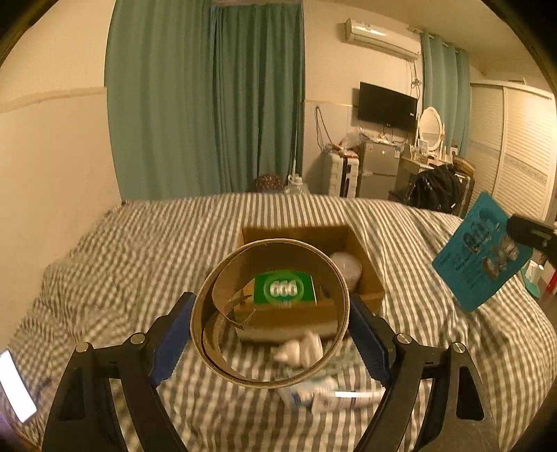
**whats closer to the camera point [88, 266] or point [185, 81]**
point [88, 266]

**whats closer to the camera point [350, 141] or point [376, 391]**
point [376, 391]

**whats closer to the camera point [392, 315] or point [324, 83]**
point [392, 315]

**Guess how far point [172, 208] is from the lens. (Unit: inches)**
26.9 inches

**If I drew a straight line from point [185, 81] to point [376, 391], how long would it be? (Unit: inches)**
72.7 inches

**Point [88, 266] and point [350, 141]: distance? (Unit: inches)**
86.1 inches

